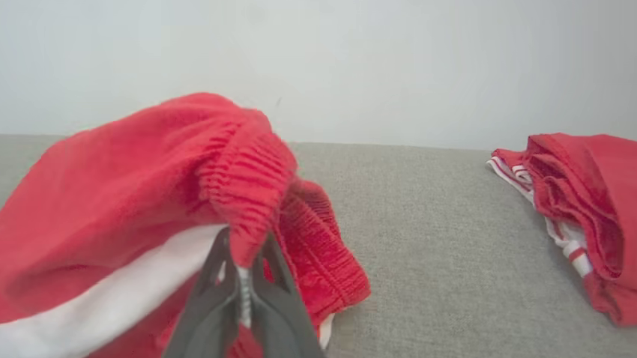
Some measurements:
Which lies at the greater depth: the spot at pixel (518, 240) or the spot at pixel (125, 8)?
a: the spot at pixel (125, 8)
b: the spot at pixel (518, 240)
a
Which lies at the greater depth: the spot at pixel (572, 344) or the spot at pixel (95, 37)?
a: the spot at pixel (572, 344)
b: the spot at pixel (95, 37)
b
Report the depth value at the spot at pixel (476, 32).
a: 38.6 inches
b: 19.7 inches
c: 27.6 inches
b
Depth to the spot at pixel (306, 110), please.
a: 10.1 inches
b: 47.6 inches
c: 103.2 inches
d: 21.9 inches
d
